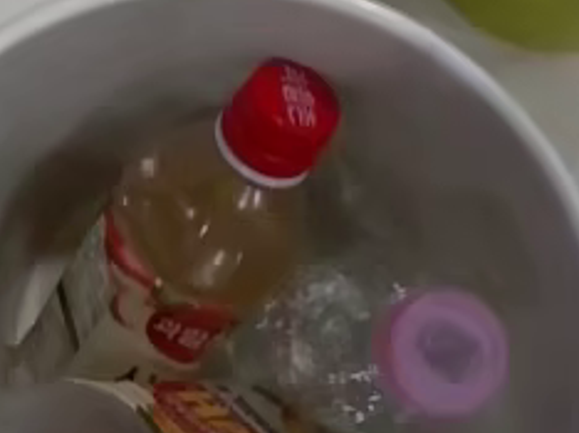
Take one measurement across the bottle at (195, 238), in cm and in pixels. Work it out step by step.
True size ~ 6.3 cm
Endpoints: (115, 190), (279, 289)
Size in pixels = sqrt((279 - 115)**2 + (289 - 190)**2) = 192 px
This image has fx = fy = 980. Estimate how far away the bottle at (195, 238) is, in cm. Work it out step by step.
Depth = focal length * true size / size in pixels = 980 * 6.3 / 192 = 32.2 cm
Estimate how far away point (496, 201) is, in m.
0.278
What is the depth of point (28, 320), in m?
0.394
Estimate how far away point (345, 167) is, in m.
0.330
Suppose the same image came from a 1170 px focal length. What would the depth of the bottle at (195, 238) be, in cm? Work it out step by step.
Depth = focal length * true size / size in pixels = 1170 * 6.3 / 192 = 38.4 cm
